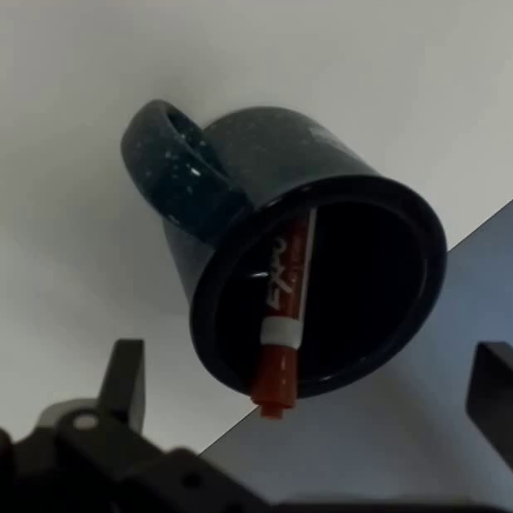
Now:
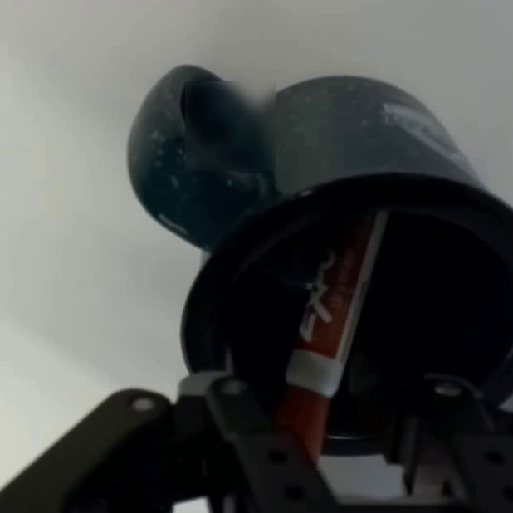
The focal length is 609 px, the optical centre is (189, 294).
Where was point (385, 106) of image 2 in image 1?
[311, 130]
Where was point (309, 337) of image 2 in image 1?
[277, 306]
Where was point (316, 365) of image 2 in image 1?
[285, 326]
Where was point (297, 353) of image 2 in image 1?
[268, 319]
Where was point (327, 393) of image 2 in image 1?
[295, 346]
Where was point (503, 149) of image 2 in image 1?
[376, 159]
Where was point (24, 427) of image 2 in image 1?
out of view
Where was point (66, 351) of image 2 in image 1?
[24, 361]
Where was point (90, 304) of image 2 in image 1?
[50, 312]
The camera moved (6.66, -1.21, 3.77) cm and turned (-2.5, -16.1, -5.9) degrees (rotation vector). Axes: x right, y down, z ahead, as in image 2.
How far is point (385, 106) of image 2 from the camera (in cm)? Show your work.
Same point in image 1: (311, 130)
Lens distortion: small
Without the rotation = (311, 130) rotated by (2.5, 16.1, 5.9) degrees = (529, 106)
Disparity in x = 529 - 385 = 144 px
Pixels from centre = 529 - 189 = 340 px
Depth = (focal length · move right - pixels from centre · move ahead) / disparity = (609 · 6.66 - 340 · 3.77) / 144 = (4055.94 - 1281.8) / 144 = 2774.14 / 144 = 19.3 cm
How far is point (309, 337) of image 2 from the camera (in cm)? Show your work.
Same point in image 1: (277, 306)
Lens distortion: small
Without the rotation = (277, 306) rotated by (2.5, 16.1, 5.9) degrees = (463, 298)
Disparity in x = 463 - 309 = 154 px
Pixels from centre = 463 - 189 = 274 px
Depth = (focal length · move right - pixels from centre · move ahead) / disparity = (609 · 6.66 - 274 · 3.77) / 154 = (4055.94 - 1032.98) / 154 = 3022.96 / 154 = 19.6 cm
